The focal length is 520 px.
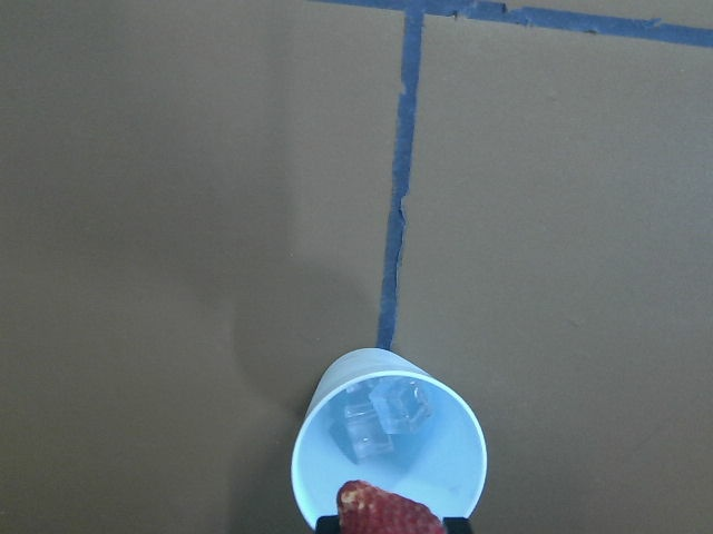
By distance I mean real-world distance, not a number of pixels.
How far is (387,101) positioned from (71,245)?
0.586ft

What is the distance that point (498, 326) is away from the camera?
0.948 feet

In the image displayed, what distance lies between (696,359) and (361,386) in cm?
19.8

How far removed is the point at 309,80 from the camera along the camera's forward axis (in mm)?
268

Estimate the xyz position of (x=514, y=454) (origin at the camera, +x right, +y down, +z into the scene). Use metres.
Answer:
(0.090, 0.105, 0.296)

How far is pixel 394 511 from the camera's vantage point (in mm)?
146

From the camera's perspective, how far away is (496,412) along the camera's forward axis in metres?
0.293

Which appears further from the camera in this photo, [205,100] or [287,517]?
[287,517]

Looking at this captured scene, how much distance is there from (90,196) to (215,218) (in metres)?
0.063

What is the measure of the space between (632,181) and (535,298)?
0.278 feet

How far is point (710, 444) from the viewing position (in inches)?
12.07

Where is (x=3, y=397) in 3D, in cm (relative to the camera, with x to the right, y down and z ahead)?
(-18.3, 6.6, 26.8)

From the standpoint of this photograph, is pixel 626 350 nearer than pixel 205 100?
No

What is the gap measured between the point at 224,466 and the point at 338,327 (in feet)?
0.320

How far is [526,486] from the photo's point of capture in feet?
0.978

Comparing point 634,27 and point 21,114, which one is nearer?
point 21,114

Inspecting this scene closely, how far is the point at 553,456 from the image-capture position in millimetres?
298

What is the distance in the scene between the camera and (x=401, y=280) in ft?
0.924

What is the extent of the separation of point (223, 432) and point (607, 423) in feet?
0.715

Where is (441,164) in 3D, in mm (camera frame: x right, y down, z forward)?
(45, -57, 278)

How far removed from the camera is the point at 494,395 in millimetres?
292
